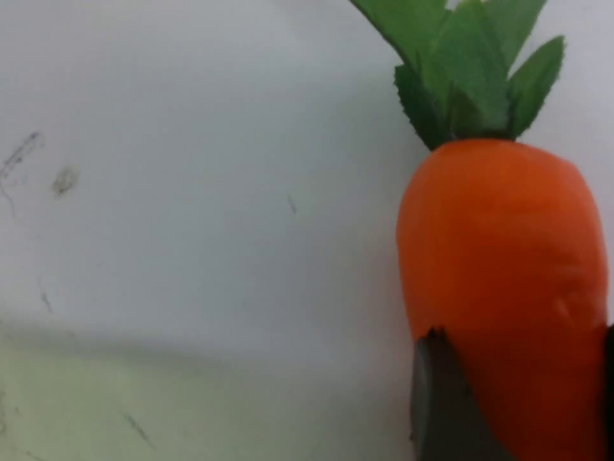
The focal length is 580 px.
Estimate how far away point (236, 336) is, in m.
0.15
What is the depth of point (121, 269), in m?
0.15
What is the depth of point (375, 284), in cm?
14.9
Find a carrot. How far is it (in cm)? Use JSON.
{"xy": [499, 235], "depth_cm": 11.0}
